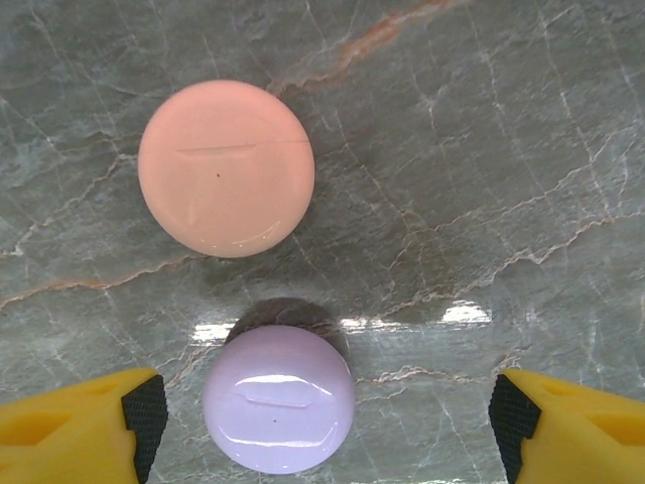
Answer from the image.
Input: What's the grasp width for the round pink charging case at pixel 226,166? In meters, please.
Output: 0.05m
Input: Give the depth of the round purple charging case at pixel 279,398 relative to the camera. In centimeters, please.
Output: 12cm
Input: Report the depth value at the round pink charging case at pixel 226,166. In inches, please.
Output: 4in
